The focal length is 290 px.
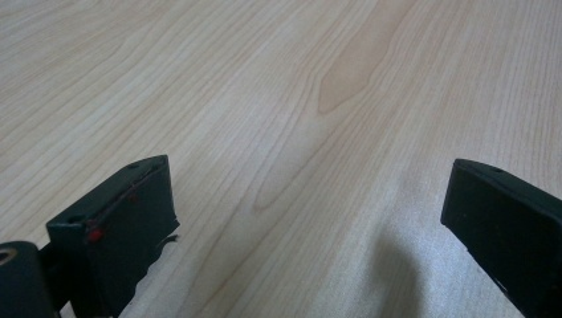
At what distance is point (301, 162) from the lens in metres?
0.130

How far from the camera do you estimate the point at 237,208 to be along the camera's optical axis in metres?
0.118

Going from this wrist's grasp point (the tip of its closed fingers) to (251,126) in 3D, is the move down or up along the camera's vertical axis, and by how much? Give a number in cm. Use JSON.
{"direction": "up", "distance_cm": 2.3}

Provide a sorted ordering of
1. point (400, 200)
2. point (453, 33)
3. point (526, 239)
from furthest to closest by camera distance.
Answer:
point (453, 33), point (400, 200), point (526, 239)

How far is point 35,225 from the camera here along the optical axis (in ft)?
0.376

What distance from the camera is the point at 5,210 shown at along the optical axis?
118 mm

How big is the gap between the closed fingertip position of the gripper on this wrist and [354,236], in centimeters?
3.0

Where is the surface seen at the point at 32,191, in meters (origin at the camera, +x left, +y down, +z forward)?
(0.107, 0.014, 0.123)

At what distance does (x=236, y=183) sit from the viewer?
0.124 m

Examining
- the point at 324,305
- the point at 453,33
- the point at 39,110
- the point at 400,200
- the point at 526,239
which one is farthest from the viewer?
the point at 453,33

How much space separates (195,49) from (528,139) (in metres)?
0.181

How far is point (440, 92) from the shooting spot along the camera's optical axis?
152 mm

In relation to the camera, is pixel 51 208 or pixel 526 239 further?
pixel 51 208

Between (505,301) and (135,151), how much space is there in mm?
159

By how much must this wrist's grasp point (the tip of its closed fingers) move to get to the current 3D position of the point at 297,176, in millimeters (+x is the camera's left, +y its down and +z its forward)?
(2, 0, 12)

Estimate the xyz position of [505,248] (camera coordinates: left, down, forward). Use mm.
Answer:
(-55, 22, 69)

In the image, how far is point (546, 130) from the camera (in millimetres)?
139

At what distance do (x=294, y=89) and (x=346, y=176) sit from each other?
5.7 centimetres

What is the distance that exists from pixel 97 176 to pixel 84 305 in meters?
0.079

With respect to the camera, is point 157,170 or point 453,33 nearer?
point 157,170

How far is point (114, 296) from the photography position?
0.065 metres

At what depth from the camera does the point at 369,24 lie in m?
0.183

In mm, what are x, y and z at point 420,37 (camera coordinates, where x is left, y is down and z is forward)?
(-86, -75, 176)

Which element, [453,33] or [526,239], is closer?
[526,239]

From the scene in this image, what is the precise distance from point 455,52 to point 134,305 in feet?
0.671

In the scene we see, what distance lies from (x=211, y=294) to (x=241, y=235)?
0.023 meters

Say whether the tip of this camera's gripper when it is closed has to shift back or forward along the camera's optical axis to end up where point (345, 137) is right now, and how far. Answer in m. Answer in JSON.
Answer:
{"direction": "forward", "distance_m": 0.023}
